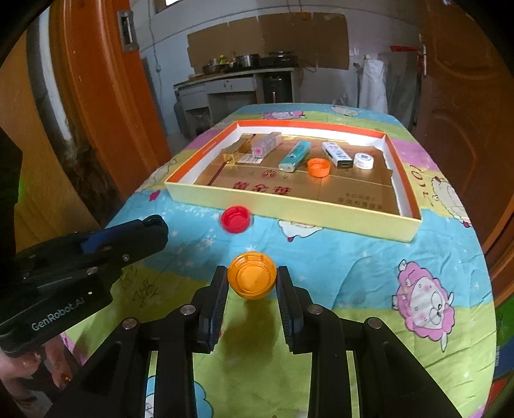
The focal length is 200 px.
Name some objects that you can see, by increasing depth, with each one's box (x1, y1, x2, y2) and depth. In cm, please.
shallow cardboard box: [165, 120, 421, 242]; 14.8 cm
red bottle cap: [220, 206, 251, 233]; 21.2 cm
brown cardboard sheet: [195, 136, 399, 214]; 21.7 cm
shallow cardboard box: [211, 135, 392, 186]; 23.4 cm
white bottle cap: [354, 153, 374, 170]; 24.1 cm
teal lighter: [278, 141, 311, 172]; 25.1 cm
pink small box: [252, 132, 283, 158]; 28.4 cm
white plastic bag: [359, 59, 388, 114]; 99.3 cm
black cooking pot: [236, 54, 259, 69]; 135.5 cm
gray cabinet: [174, 68, 302, 139]; 165.5 cm

